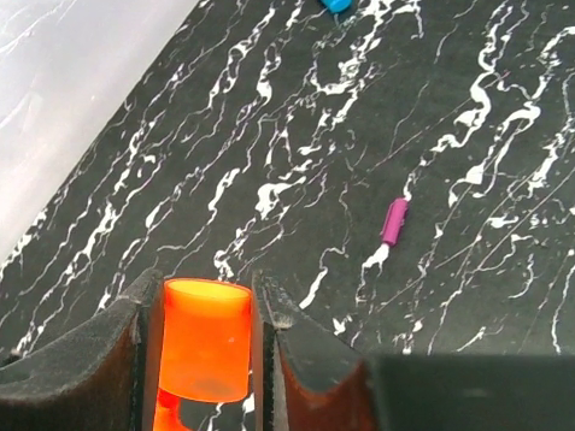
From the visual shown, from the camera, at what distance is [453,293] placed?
430mm

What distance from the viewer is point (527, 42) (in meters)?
0.519

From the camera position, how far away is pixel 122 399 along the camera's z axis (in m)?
0.079

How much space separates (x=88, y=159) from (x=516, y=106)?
0.467 metres

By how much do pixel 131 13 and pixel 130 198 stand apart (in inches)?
10.27

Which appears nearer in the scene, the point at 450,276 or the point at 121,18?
the point at 450,276

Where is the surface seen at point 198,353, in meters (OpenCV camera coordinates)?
(-0.024, 0.037, 0.138)

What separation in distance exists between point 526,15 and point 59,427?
0.588 meters

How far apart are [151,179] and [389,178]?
10.21 inches

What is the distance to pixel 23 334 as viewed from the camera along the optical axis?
0.528 m

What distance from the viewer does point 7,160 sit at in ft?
1.935

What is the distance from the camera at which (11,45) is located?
21.52 inches

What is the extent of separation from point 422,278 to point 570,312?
0.348 feet

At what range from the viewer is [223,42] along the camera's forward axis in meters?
0.643

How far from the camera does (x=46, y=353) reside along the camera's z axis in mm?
83

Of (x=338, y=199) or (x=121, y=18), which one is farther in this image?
(x=121, y=18)

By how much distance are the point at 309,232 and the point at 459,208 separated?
0.131 metres

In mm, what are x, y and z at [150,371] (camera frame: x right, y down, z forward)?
(-29, 32, 106)

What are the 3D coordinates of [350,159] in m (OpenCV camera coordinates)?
(0.059, -0.054, 0.514)

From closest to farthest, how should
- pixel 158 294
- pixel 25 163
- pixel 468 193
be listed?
1. pixel 158 294
2. pixel 468 193
3. pixel 25 163

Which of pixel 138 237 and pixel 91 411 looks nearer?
pixel 91 411

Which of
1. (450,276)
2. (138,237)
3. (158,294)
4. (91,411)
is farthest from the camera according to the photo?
(138,237)

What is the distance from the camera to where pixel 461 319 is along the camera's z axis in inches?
16.48
